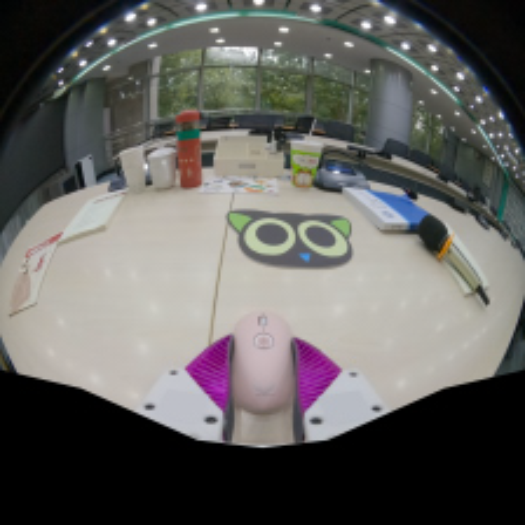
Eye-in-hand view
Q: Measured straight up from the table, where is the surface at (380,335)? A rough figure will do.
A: 0 cm.
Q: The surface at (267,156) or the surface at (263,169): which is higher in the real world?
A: The surface at (267,156).
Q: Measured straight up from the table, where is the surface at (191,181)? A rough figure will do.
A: 2 cm.
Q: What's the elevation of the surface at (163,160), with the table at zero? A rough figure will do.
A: 9 cm.
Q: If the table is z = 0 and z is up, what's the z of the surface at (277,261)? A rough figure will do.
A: 0 cm.
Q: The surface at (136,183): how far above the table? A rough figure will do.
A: 3 cm.
